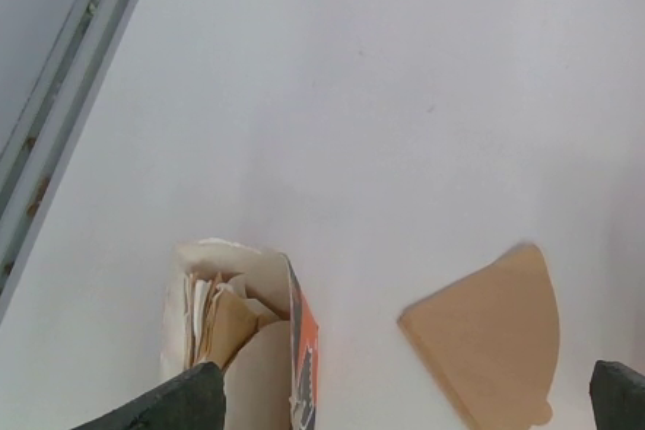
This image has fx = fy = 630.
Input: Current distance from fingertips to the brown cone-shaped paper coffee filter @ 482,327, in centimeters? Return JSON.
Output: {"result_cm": 28.7}
